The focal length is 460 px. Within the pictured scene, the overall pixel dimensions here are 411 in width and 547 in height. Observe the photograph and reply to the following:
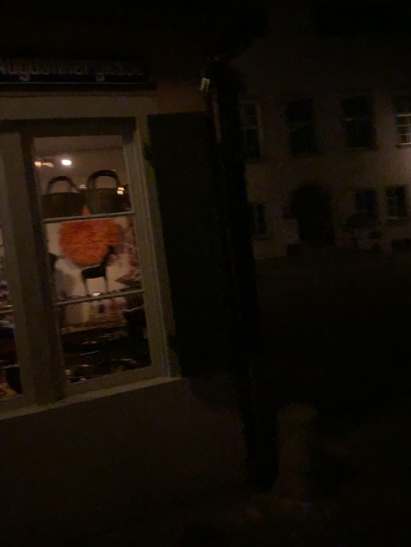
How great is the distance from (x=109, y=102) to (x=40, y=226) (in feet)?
2.62

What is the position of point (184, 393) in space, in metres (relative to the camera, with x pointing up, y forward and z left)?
(-0.75, 2.71, 0.12)

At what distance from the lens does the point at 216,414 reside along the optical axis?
109 inches

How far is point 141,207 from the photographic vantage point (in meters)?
2.67

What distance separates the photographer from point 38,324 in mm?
2531

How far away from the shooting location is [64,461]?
2492 millimetres

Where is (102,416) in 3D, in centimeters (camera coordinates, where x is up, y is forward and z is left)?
(-84, 256, 57)

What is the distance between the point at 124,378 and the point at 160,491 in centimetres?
69

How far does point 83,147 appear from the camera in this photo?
3934 mm

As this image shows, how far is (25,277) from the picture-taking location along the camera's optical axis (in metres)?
2.50

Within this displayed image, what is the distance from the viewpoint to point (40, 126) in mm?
2486

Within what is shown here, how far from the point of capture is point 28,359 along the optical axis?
2498 mm

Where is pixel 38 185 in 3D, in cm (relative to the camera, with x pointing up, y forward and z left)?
(45, 250, 91)

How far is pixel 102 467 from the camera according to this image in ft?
8.40
